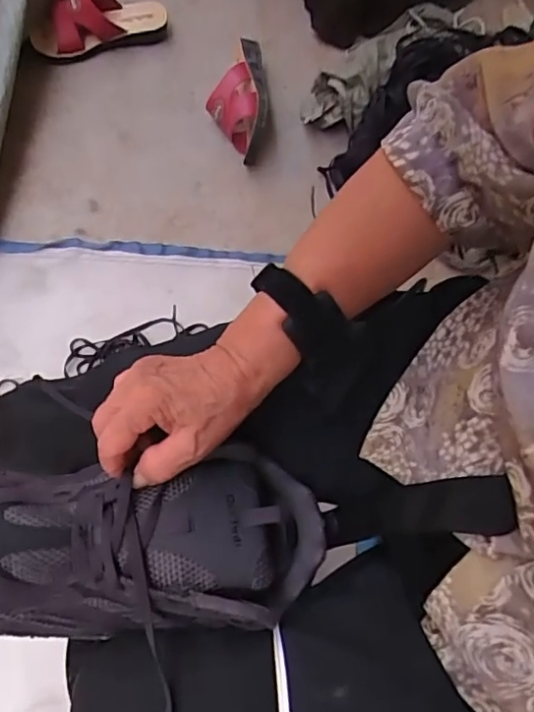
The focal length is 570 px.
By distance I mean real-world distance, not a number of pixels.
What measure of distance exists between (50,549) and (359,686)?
209 mm

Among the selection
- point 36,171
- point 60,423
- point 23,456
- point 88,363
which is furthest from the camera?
point 36,171

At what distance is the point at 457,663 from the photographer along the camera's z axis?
36.0 cm

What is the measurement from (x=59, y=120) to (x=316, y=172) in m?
0.438

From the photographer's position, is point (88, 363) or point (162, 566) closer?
point (162, 566)

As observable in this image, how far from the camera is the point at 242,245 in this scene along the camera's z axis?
916mm

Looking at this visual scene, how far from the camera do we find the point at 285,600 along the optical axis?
1.311 ft

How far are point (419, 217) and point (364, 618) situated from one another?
0.861ft

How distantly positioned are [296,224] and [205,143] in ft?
0.741

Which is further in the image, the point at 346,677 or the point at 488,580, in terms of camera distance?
the point at 346,677

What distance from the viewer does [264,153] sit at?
0.962m

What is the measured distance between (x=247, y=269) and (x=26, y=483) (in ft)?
1.820

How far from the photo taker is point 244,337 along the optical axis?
370 millimetres

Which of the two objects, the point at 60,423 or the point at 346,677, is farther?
the point at 60,423

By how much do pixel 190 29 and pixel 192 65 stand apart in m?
0.075

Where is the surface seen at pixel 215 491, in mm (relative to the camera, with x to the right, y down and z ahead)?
(-36, 91, 384)

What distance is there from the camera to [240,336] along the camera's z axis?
372 mm

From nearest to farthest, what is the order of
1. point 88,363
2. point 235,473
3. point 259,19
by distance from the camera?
point 235,473, point 88,363, point 259,19

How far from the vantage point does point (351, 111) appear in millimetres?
967

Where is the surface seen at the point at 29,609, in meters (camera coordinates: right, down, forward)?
(-0.161, 0.171, 0.370)

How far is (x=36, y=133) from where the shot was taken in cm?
91.9

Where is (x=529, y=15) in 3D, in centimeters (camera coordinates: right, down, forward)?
(46.7, -61.5, 110.3)

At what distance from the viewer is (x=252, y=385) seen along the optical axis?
14.34 inches
